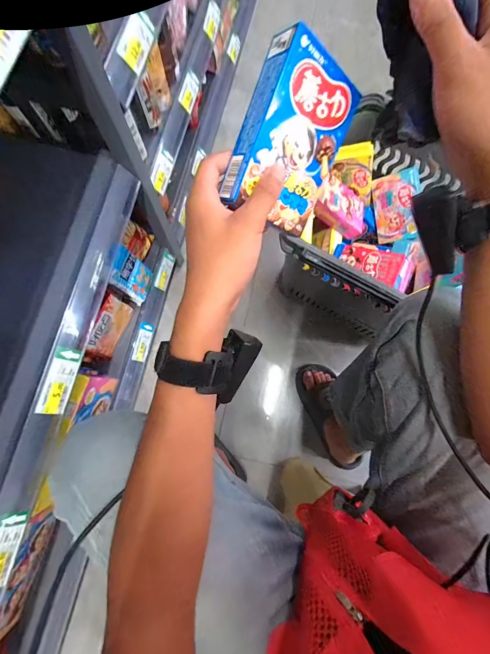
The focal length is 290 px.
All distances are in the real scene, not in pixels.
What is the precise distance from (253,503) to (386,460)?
187 millimetres

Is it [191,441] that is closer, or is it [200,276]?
[200,276]

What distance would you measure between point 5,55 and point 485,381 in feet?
1.683

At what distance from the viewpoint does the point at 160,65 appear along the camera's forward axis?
0.549 meters

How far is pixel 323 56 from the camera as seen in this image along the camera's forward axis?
0.235 metres

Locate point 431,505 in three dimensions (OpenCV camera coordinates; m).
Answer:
(0.231, 0.221, 0.364)

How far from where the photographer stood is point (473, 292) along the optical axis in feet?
0.905

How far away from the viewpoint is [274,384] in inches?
31.51

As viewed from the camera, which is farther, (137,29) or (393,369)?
(137,29)

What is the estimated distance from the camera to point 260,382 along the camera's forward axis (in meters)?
0.806

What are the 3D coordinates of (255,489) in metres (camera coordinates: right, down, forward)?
(0.026, 0.403, 0.733)

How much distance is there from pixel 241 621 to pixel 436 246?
41.7 cm

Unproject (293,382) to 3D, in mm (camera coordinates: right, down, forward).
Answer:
(131, 151, 796)

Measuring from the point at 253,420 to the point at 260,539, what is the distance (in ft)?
1.402

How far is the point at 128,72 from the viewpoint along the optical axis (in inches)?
16.50

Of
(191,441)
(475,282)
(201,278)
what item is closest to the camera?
(201,278)

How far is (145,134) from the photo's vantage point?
55.7 cm

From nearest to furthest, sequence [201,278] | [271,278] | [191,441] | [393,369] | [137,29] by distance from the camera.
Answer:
[201,278] < [191,441] < [393,369] < [137,29] < [271,278]

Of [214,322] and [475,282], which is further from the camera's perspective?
[475,282]

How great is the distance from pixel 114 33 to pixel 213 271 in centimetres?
42.4

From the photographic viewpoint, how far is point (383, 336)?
0.385 metres

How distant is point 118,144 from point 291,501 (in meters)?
0.748

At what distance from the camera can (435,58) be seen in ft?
0.684
